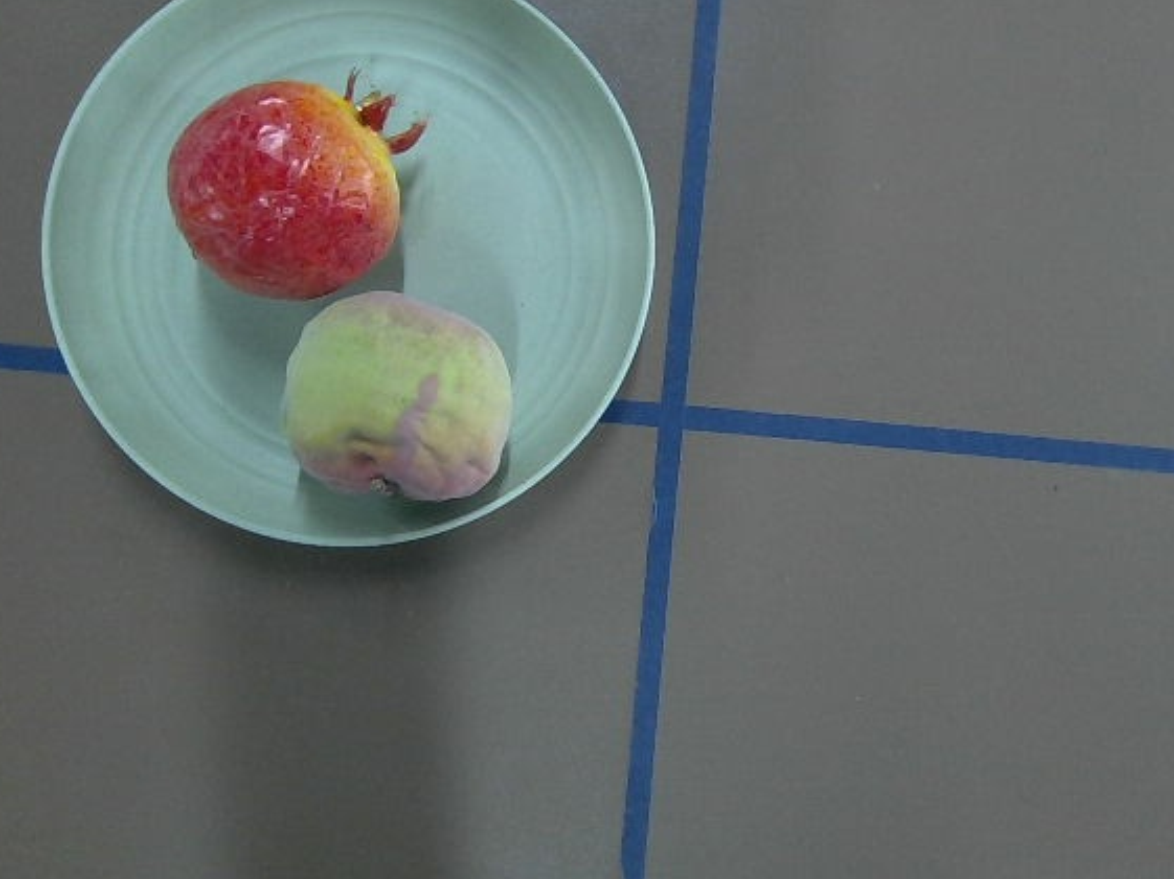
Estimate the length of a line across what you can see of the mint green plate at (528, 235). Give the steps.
True size ≈ 22.9 cm
Edge pixels: (42, 246), (653, 246)
Apparent size = 653 − 42 = 611 px
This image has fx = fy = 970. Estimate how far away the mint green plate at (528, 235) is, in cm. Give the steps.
Distance = focal length × true size ÷ apparent size = 970 × 22.9 ÷ 611 = 36.4 cm
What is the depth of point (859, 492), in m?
0.40
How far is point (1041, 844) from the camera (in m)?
0.39
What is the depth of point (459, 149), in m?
0.39
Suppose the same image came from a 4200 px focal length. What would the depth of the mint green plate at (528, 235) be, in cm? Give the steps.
Distance = focal length × true size ÷ apparent size = 4200 × 22.9 ÷ 611 = 157.4 cm
